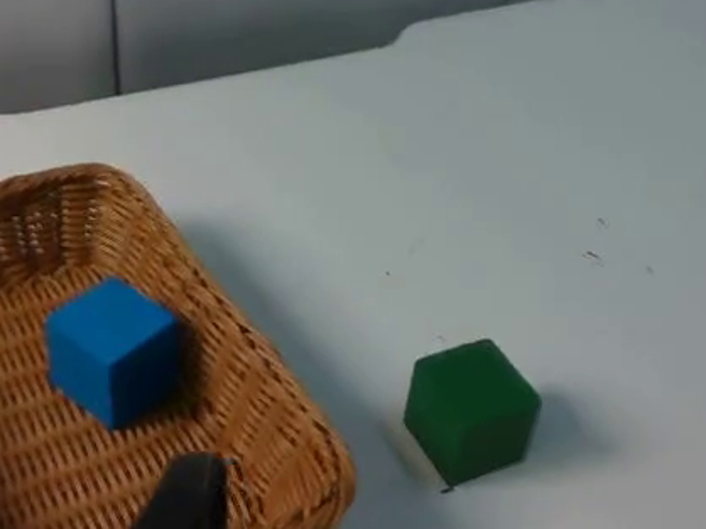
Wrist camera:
<question>If the box drawn around the green cube @ [472, 408] is expanded until it covers the blue cube @ [114, 350] too, which vertical edge of the box stays where it was, the right or left one?
Options: right | left</question>
<answer>right</answer>
<question>If you're looking at the blue cube @ [114, 350] in the image and want to look at the green cube @ [472, 408] next, which way do you shift your gaze, right or left?
Options: right | left</question>
<answer>right</answer>
